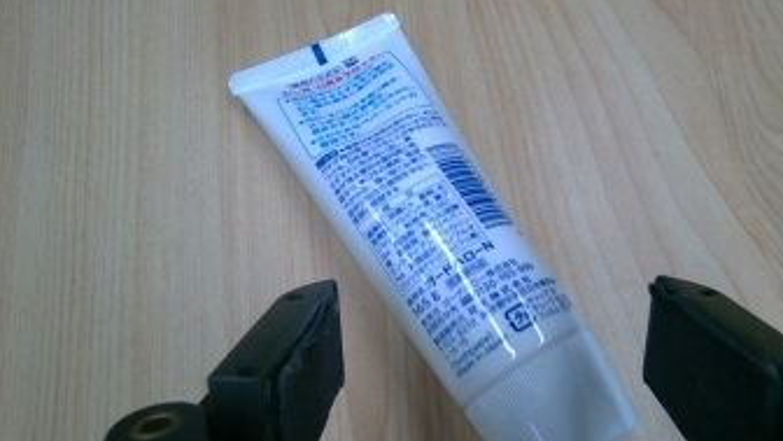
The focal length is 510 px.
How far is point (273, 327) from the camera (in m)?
0.08
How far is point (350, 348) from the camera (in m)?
0.15
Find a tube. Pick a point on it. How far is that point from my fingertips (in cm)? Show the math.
Where the fingertips would meet: at (493, 314), depth ~ 11.2 cm
Tube: at (427, 241), depth ~ 12.8 cm
Ahead = object depth - fingertip depth = 12.8 - 11.2 = 1.6 cm
Right of the fingertips ~ -1.5 cm
Down from the fingertips ~ -1.7 cm
Straight-line distance = sqrt(ahead**2 + right**2 + down**2) = sqrt(1.6**2 + (-1.5)**2 + (-1.7)**2) = 2.8 cm
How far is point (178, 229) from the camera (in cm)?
15.8
